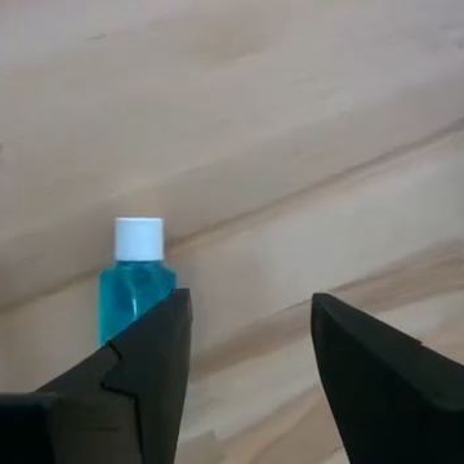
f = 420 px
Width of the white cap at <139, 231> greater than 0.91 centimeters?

yes

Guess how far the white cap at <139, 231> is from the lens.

199 millimeters from the camera.

